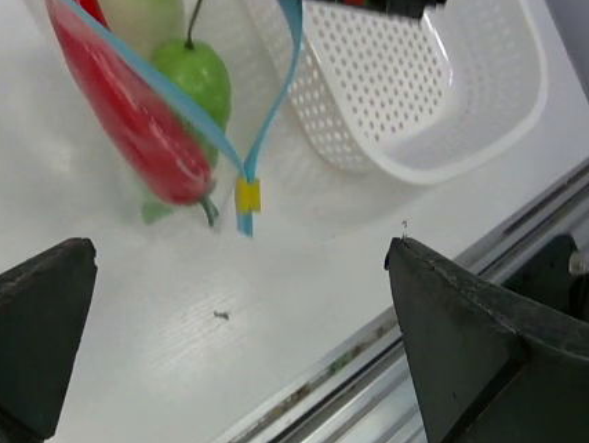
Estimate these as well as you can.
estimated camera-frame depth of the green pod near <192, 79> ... 259mm
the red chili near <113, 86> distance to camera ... 216mm
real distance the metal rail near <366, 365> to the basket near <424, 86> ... 258mm
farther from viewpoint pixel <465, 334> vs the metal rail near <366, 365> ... the metal rail near <366, 365>
